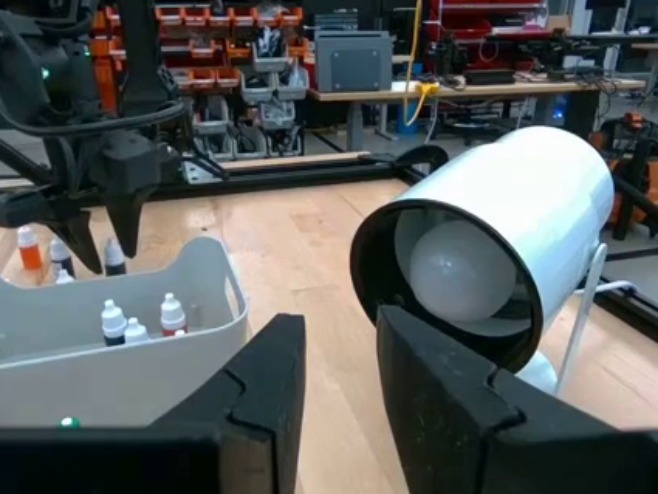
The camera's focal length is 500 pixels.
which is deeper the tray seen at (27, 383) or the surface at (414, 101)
My answer is the surface at (414, 101).

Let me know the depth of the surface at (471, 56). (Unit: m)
Depth: 2.64 metres.

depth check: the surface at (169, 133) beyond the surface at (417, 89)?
No

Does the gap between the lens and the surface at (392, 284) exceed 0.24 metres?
Yes

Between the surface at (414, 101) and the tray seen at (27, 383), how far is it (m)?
Approximately 2.08 metres.

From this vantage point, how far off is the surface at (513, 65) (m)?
Somewhere near 2.64 metres.

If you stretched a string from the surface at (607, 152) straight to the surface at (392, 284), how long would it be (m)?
Around 2.28 metres, point to point.

